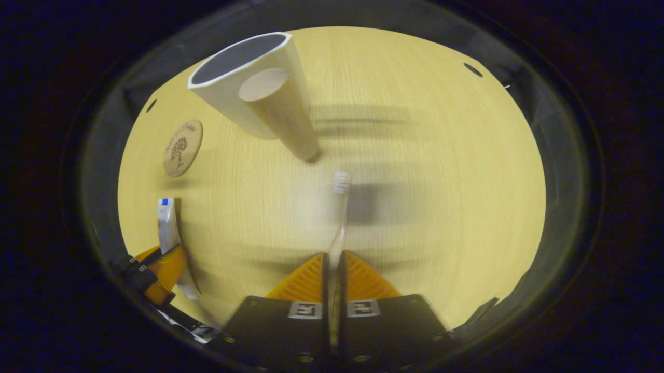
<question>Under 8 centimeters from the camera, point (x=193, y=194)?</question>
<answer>No.</answer>
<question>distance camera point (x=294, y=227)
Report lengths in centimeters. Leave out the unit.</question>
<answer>14.5</answer>
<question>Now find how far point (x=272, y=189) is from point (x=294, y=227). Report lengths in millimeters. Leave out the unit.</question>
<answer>44</answer>
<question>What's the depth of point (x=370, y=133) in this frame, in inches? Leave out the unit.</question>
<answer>5.7</answer>
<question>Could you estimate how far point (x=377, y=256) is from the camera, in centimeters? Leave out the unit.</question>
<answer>13.7</answer>
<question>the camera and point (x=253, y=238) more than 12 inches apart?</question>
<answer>No.</answer>
